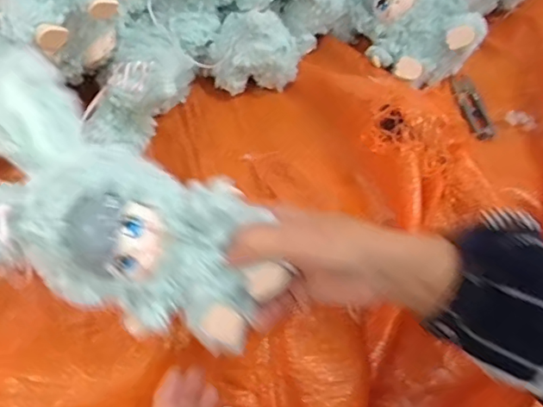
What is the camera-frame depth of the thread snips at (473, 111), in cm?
54.0
